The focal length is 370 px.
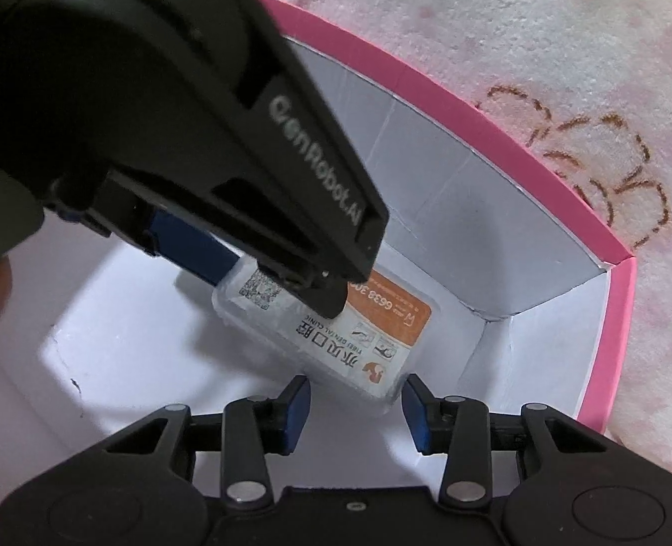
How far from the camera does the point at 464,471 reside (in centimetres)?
5.9

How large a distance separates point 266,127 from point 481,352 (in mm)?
194

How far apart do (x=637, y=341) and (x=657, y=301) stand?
29mm

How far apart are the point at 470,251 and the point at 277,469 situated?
154 millimetres

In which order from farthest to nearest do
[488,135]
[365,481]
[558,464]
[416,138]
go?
[365,481]
[416,138]
[488,135]
[558,464]

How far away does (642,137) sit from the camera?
10.4 cm

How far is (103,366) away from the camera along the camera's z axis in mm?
169

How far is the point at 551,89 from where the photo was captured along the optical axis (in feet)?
0.389

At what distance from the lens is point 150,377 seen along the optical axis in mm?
172

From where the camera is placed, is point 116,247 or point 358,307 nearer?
point 358,307

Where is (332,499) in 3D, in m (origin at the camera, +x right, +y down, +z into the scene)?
(-0.001, 0.038, 0.054)

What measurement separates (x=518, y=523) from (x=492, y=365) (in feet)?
0.534

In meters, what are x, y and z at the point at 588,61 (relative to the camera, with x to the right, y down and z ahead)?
(0.094, -0.084, 0.101)

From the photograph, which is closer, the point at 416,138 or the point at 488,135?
the point at 488,135

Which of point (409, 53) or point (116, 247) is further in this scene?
point (116, 247)

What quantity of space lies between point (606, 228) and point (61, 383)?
0.929ft

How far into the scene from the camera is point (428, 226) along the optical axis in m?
0.195

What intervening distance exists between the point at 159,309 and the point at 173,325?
0.012m

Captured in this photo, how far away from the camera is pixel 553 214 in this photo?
0.457ft

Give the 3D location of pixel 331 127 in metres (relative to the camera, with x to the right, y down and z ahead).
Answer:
(-0.001, -0.028, 0.068)

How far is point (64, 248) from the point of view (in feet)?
0.609

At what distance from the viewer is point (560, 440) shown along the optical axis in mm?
73

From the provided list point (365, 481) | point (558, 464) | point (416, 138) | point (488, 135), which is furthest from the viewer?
point (365, 481)
